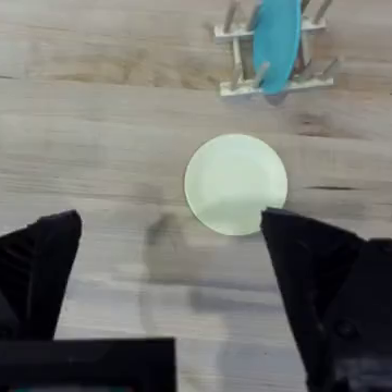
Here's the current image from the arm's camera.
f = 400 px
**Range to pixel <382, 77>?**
47.5 centimeters

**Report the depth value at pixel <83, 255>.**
44.6 centimeters

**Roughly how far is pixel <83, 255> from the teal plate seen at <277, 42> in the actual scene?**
30.6 centimeters

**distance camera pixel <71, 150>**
45.4 centimeters

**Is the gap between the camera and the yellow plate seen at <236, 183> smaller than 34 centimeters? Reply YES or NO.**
NO

